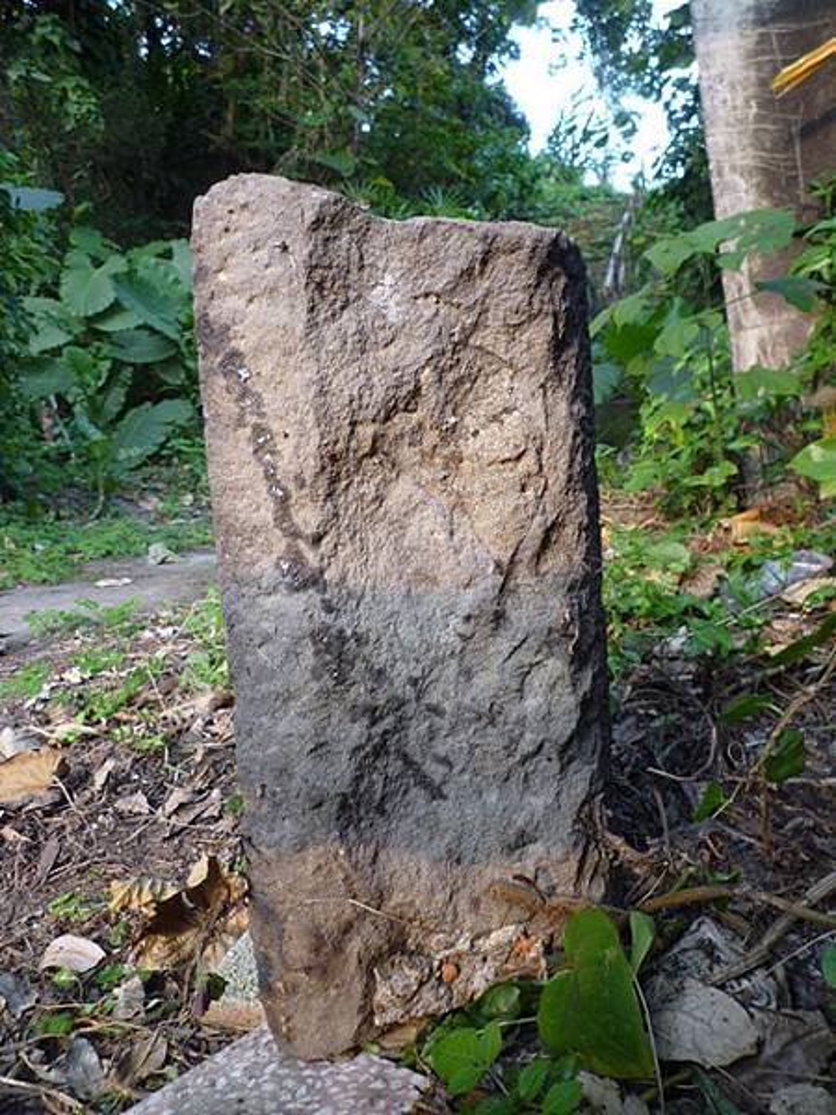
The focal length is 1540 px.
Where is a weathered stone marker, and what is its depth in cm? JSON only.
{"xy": [404, 591], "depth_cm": 113.5}
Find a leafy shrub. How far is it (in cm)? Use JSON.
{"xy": [114, 354], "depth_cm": 483.9}
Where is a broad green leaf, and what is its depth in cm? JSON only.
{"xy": [595, 1002], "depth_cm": 102.7}
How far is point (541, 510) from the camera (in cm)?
113.8
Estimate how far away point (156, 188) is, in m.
5.97
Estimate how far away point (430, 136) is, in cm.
562.5
